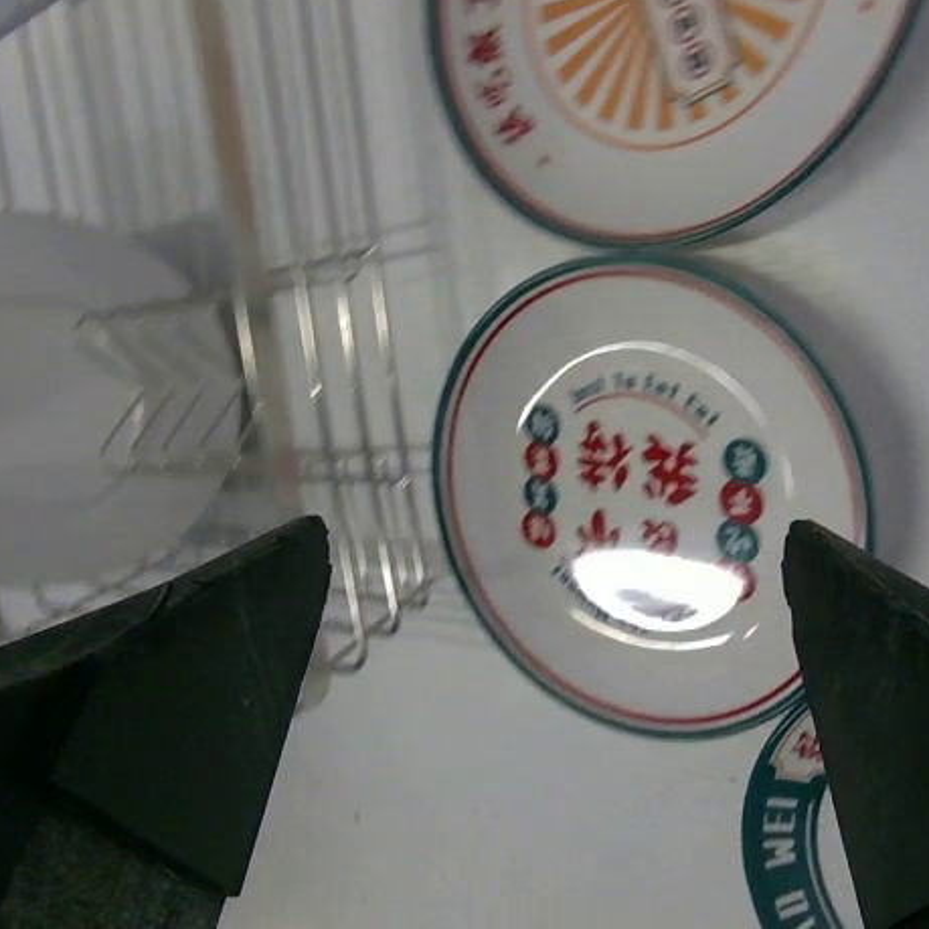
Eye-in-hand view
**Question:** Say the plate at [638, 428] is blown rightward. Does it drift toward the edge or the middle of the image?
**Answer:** The edge.

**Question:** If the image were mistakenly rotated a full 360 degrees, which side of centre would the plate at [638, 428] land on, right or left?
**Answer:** Right.

